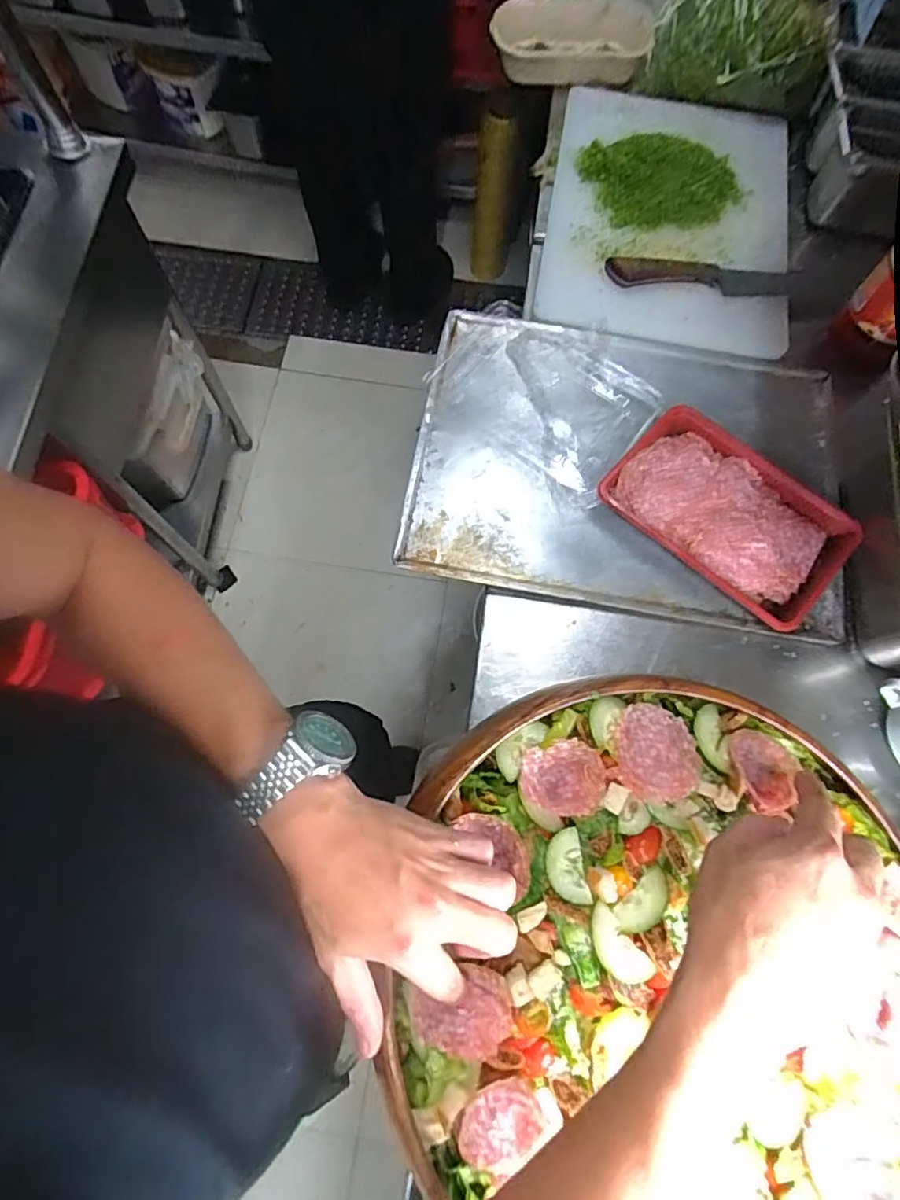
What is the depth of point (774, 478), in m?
0.56
